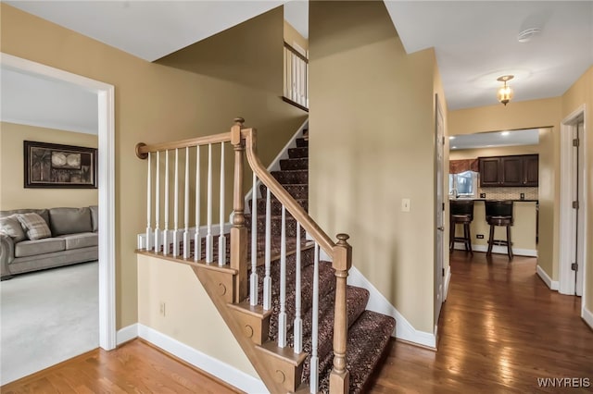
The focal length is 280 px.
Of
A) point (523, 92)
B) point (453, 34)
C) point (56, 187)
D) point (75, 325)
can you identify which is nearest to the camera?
point (453, 34)

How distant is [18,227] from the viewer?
14.2ft

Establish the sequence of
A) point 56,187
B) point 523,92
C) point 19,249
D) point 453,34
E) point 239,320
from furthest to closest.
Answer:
1. point 56,187
2. point 19,249
3. point 523,92
4. point 453,34
5. point 239,320

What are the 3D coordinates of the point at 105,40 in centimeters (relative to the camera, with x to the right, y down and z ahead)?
(-147, -121, 212)

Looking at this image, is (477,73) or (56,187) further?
(56,187)

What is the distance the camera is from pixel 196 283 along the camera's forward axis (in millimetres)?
1979

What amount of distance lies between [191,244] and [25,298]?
8.00 feet

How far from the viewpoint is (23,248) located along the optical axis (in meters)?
4.11

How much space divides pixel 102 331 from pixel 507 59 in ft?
13.6

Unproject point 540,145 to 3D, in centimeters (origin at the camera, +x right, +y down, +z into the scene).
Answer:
(359, -76, 406)

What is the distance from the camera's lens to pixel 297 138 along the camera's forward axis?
4.53 m

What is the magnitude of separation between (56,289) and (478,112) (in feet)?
20.1

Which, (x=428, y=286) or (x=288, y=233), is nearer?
(x=428, y=286)

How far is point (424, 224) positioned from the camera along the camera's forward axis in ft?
7.44

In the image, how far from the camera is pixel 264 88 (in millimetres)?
3941

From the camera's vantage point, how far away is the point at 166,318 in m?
2.20

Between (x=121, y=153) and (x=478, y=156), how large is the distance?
723 cm

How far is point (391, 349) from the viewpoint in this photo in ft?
7.38

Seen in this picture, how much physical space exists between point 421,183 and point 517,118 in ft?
8.27

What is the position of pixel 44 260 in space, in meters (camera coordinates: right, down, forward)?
(-3.95, 1.00, 4.34)

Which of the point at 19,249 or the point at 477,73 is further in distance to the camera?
the point at 19,249

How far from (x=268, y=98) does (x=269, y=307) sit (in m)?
3.16

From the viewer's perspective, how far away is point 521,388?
1.77 metres
